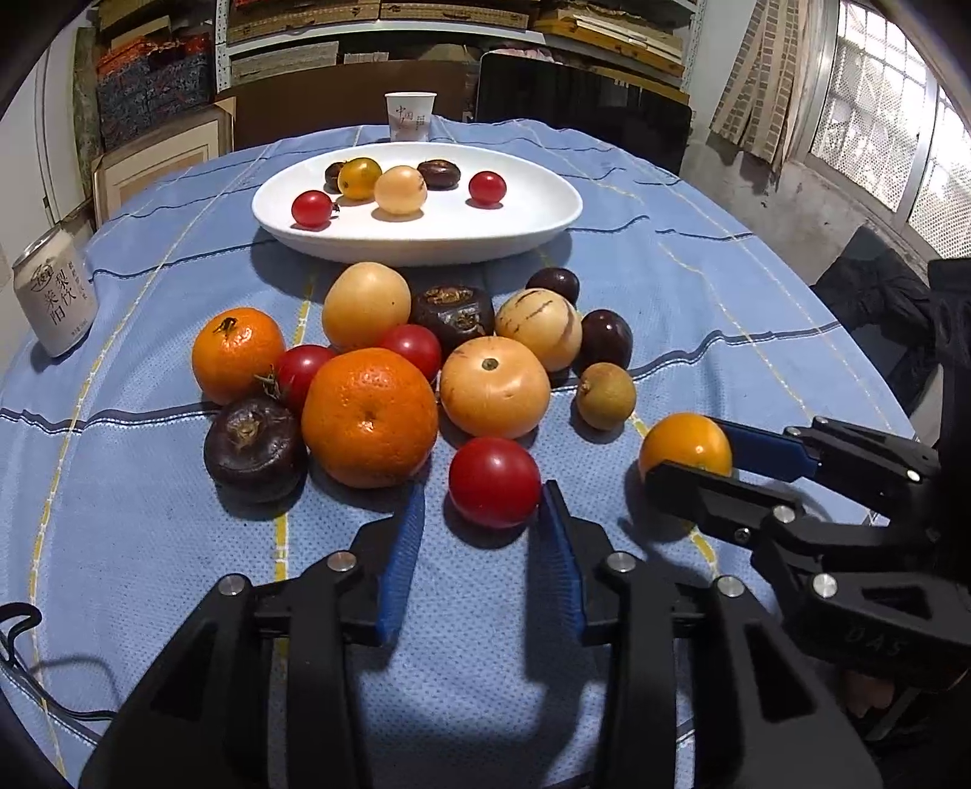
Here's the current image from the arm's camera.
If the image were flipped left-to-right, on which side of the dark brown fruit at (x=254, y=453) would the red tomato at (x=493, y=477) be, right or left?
Left.
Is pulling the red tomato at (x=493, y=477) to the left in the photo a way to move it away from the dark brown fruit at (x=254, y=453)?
No.
